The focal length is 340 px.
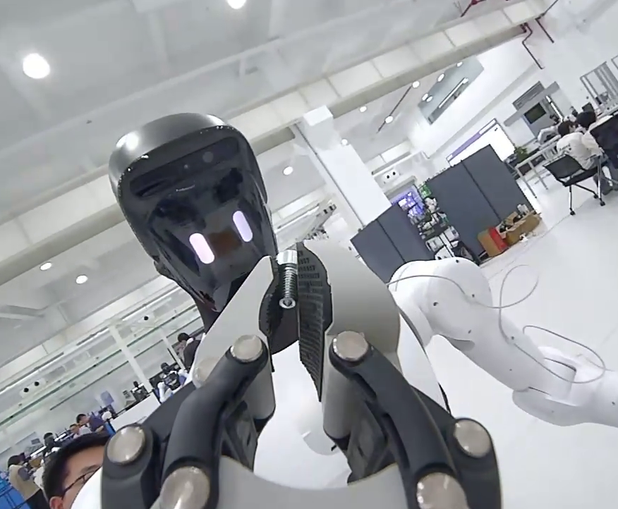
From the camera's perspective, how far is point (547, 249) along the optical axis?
11.655 feet

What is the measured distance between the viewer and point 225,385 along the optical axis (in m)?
0.077

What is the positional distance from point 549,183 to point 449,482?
218.32 inches

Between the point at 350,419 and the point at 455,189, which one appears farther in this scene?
the point at 455,189

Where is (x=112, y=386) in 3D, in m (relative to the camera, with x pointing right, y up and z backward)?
(-3.315, -2.211, -5.551)

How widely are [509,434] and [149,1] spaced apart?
4.489m

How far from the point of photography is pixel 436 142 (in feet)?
20.945

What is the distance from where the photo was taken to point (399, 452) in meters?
0.064

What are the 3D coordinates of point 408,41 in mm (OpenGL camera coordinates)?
(1640, 3619, -5717)

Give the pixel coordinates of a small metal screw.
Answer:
(287,283)

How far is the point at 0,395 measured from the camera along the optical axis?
527.2cm

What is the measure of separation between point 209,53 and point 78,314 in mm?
4738

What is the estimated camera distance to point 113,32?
326.4 centimetres

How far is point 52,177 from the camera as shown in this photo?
4.204 metres

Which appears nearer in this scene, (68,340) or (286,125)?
(286,125)

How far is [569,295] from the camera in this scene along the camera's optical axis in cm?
243.9

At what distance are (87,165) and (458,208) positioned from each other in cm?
467.1

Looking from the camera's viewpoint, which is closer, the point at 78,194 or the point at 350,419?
the point at 350,419
